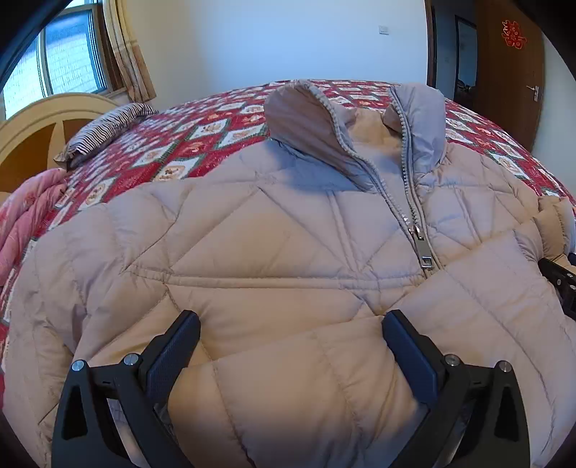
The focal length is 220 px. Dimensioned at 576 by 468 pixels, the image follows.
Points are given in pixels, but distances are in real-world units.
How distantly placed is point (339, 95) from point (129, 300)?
0.669 meters

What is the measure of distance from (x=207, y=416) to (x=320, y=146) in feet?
0.607

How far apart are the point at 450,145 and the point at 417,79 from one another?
208.3 centimetres

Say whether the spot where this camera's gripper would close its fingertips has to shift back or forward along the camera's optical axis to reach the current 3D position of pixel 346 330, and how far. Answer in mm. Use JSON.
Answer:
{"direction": "back", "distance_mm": 35}

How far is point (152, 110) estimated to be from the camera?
3.106ft

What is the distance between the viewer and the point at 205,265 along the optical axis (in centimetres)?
11.8

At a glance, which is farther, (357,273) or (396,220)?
(396,220)

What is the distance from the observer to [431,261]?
4.56 inches

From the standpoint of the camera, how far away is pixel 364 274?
115 millimetres

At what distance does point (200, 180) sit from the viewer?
0.561 ft

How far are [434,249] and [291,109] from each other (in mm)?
150

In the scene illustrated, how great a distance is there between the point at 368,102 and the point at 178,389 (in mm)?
628

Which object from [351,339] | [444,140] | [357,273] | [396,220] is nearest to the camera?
[351,339]

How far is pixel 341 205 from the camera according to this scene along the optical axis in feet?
0.484

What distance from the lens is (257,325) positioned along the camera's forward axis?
99 millimetres

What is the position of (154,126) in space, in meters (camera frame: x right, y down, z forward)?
(-0.510, -0.456, 0.627)

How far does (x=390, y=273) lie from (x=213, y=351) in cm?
10.1

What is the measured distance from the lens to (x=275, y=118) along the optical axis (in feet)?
0.598

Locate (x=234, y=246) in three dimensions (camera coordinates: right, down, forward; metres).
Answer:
(-0.032, -0.001, 0.123)

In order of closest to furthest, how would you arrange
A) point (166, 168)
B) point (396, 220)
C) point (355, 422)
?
1. point (355, 422)
2. point (396, 220)
3. point (166, 168)

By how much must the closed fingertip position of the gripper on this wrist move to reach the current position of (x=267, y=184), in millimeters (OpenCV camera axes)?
(-17, -83, 34)

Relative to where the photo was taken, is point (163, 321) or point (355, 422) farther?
point (163, 321)

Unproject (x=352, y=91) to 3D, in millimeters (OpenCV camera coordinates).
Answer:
(208, -521, 581)

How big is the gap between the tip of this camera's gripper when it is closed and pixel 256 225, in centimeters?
5.2

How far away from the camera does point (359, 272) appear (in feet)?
0.379

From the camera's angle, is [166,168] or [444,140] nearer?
[444,140]

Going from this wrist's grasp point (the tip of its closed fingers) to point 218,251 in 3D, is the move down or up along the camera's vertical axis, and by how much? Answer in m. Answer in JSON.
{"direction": "up", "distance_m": 0.033}
